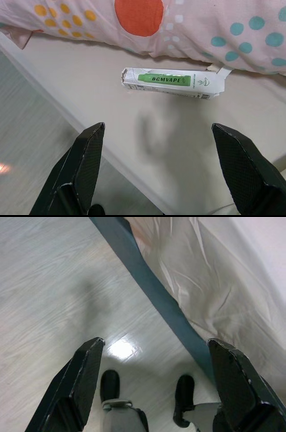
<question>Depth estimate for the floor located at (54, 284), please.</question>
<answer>65.2 cm</answer>
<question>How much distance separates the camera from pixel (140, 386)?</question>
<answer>64.2 cm</answer>
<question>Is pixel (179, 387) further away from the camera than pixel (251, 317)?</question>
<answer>Yes</answer>
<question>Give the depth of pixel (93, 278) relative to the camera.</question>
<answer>67.1 cm</answer>
